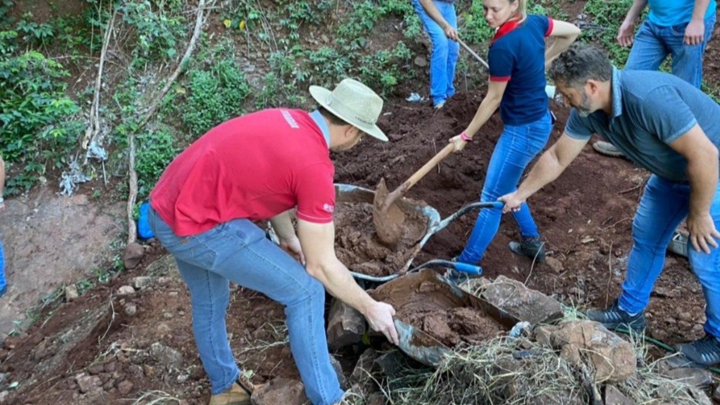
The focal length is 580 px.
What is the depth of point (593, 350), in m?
2.654
